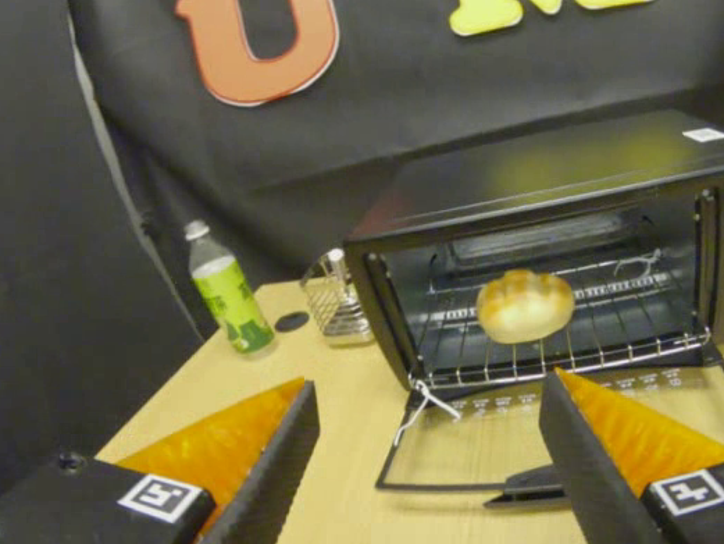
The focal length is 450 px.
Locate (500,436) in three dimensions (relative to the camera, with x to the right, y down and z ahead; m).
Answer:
(0.106, 0.155, 0.335)

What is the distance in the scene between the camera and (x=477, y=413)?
368 mm

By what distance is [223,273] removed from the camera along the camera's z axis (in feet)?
1.77

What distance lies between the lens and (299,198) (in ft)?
2.53

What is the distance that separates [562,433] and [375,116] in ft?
2.13

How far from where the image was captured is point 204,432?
114 mm

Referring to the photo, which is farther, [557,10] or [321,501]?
[557,10]

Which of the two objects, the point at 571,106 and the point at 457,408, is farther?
the point at 571,106

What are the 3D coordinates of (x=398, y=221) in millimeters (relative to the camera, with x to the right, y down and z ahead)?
(25, -40, 319)

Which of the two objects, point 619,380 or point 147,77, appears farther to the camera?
point 147,77

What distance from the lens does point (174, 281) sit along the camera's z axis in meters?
0.96

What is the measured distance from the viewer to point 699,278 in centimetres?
27.6

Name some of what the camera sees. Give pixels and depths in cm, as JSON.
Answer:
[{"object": "toaster oven", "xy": [571, 253], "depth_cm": 47.9}]

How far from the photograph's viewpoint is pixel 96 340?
78.0 centimetres

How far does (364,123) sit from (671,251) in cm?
50.6

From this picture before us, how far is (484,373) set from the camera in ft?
1.21

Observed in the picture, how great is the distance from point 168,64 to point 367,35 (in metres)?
0.40

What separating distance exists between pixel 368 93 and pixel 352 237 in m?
0.44
